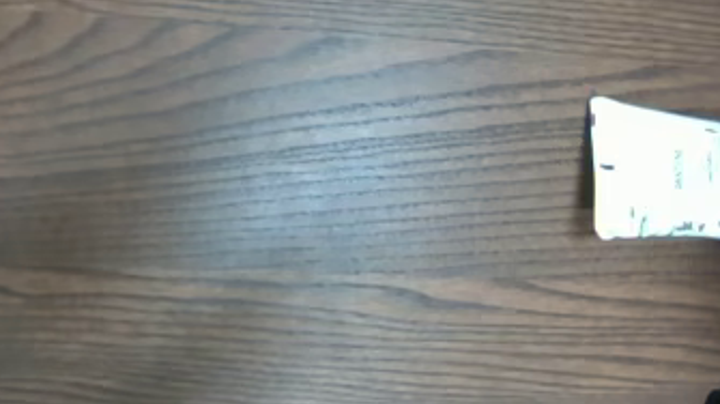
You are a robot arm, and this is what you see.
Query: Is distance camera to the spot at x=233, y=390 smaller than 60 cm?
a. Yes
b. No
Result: a.
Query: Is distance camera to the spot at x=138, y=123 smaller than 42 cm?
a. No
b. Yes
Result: b.
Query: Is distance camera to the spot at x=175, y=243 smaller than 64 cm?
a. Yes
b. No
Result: a.
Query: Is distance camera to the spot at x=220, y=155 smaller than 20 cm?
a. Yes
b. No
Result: b.
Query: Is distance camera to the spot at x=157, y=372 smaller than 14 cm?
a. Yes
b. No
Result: b.
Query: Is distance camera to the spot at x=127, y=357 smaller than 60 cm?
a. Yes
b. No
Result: a.
